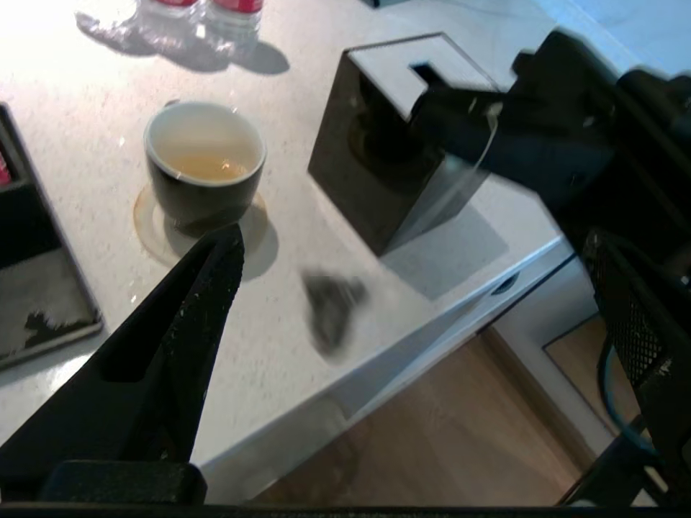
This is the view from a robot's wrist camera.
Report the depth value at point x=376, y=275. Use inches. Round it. 19 inches.
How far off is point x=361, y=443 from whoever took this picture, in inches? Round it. 51 inches.
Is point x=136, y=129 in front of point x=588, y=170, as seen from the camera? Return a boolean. False
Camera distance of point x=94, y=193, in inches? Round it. 17 inches.
